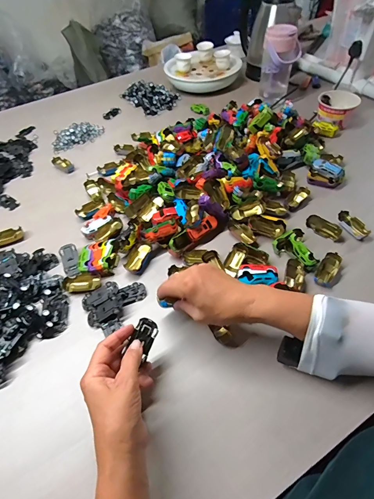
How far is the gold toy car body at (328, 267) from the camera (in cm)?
49.0
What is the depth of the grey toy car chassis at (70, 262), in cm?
54.1
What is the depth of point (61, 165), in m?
0.73
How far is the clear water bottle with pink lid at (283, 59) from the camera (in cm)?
81.5
